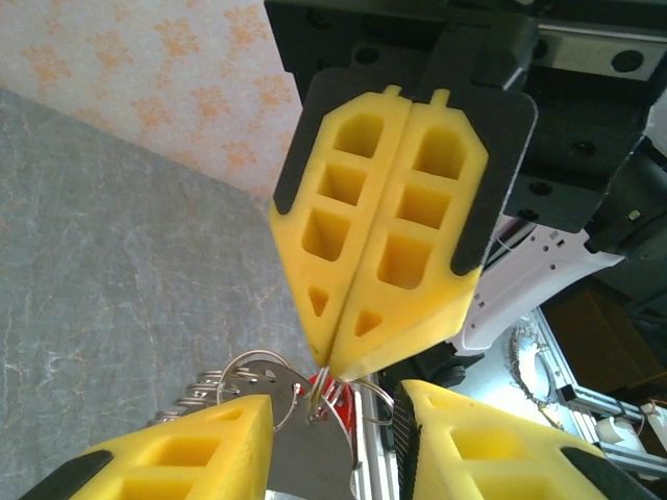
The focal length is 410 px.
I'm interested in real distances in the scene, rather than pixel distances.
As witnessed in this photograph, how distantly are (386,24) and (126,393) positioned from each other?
0.400m

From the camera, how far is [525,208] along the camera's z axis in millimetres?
136

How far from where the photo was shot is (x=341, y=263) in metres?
0.092

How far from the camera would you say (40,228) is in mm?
440

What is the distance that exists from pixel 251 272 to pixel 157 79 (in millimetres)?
307

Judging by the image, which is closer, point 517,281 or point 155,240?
point 517,281

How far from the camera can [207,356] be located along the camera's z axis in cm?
45.4

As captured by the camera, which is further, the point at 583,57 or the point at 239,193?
the point at 239,193

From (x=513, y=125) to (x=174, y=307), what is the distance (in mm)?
452

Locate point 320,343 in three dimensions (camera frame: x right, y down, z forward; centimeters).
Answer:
(-0.2, 2.0, 9.1)

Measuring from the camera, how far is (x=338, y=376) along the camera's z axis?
92 millimetres

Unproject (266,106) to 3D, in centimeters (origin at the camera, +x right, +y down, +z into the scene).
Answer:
(-9.4, -21.8, 61.9)

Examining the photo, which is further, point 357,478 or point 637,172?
point 357,478

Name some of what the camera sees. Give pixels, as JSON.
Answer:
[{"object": "flat silver key blade", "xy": [302, 443]}]

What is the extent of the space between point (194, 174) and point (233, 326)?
266 mm

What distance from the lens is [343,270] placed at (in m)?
0.091

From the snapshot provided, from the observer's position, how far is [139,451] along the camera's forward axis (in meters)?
0.065

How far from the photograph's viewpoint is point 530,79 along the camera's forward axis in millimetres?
112
